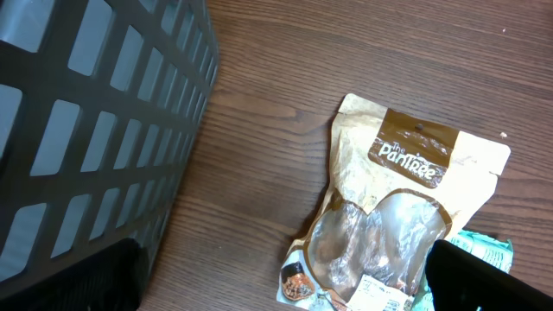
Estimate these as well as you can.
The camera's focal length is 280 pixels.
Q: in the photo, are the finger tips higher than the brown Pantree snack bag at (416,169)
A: No
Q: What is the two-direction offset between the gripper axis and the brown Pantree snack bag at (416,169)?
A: Right 0.130 meters and down 0.054 meters
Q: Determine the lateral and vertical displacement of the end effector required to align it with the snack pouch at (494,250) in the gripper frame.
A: Right 0.206 meters and down 0.124 meters
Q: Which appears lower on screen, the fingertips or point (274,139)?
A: The fingertips
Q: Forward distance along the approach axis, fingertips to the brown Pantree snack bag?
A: About 0.159 meters
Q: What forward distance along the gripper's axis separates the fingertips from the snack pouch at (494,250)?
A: About 0.126 meters
